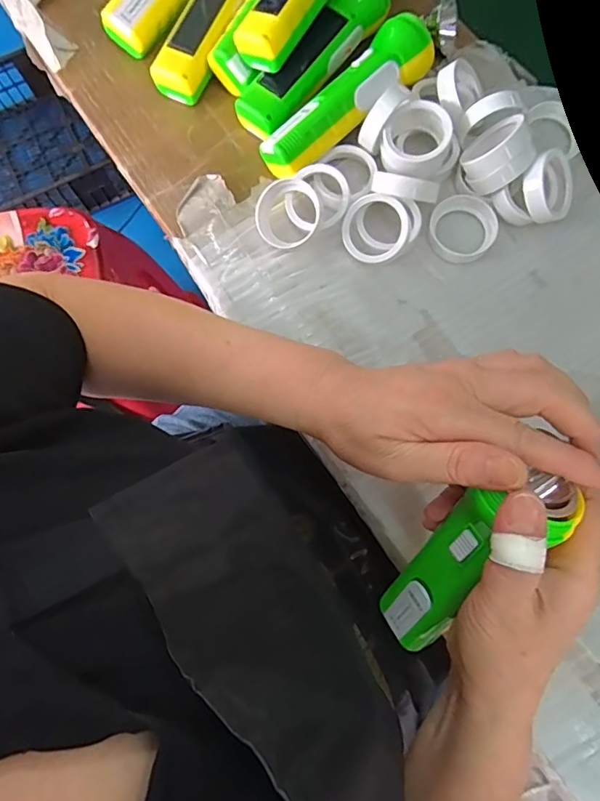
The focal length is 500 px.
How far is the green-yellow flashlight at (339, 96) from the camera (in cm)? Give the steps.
Endpoints: (275, 177), (427, 28)
Physical span ≈ 17.0 cm
Apparent span = √((427 - 275)² + (177 - 28)²) = 213 px
Depth = focal length × physical span / apparent span = 500 × 17.0 / 213 = 39.9 cm
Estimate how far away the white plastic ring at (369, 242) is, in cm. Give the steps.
Endpoints: (341, 226), (420, 226)
Physical span ≈ 6.2 cm
Apparent span = 420 - 341 = 79 px
Depth = focal length × physical span / apparent span = 500 × 6.2 / 79 = 39.2 cm
